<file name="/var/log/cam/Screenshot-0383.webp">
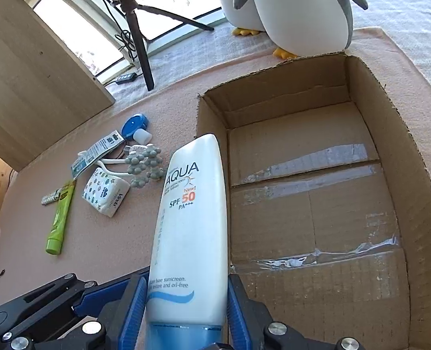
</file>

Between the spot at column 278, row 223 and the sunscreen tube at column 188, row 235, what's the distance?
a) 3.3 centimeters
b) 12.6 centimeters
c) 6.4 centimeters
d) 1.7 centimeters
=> b
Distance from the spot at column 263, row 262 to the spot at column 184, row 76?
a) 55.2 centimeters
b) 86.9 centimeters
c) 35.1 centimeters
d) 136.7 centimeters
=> c
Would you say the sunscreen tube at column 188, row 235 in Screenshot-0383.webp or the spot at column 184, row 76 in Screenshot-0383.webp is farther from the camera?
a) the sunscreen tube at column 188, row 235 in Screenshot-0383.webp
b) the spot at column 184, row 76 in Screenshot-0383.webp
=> b
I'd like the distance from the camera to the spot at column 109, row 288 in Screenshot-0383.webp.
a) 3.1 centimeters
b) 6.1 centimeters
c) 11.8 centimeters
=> c
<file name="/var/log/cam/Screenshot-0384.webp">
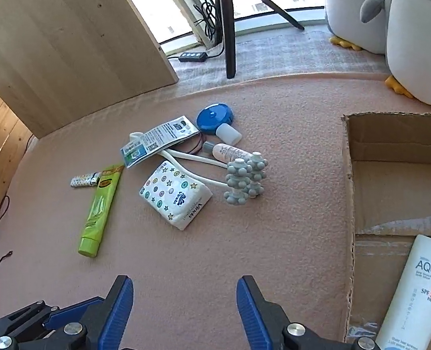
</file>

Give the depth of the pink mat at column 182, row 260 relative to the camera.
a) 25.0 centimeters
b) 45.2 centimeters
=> a
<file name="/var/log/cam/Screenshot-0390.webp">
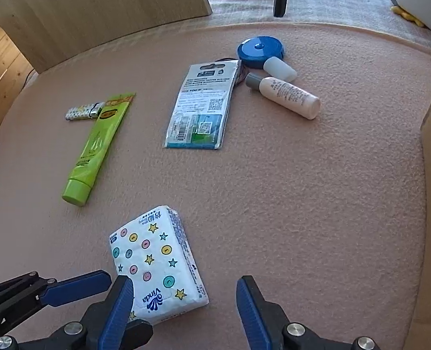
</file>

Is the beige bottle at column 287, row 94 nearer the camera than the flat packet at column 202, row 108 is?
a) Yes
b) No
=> a
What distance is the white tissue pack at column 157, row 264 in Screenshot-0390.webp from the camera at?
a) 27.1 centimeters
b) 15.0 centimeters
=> b
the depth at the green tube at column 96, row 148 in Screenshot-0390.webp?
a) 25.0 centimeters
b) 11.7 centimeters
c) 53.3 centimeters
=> a
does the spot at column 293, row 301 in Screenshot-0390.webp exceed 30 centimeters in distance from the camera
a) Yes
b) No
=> b
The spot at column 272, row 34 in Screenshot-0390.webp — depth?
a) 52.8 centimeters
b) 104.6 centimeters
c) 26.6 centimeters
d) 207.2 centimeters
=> c
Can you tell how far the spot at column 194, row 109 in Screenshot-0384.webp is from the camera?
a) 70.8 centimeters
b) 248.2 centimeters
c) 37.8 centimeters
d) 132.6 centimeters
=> c
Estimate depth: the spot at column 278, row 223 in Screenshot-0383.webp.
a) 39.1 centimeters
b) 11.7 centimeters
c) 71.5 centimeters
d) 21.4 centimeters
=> d
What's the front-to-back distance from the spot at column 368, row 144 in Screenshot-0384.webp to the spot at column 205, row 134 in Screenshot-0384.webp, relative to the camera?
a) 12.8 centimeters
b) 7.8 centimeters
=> a
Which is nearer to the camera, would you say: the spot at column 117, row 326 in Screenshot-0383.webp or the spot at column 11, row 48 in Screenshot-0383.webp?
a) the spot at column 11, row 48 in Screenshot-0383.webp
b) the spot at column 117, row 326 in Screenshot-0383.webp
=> b
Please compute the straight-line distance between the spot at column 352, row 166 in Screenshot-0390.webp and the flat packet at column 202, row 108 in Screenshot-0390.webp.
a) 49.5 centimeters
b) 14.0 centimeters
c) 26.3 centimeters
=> b
